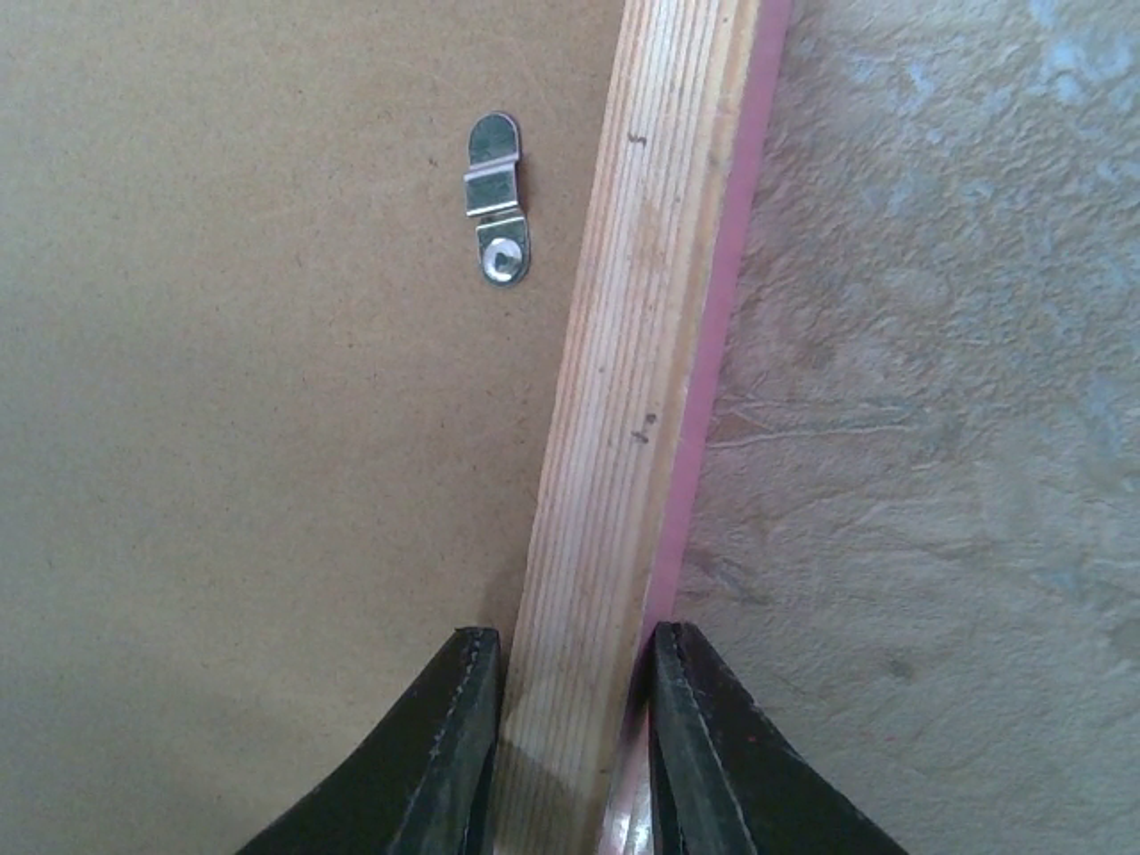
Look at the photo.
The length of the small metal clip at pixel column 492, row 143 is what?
1.0 inches
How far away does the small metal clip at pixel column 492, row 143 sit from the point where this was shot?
4.0 inches
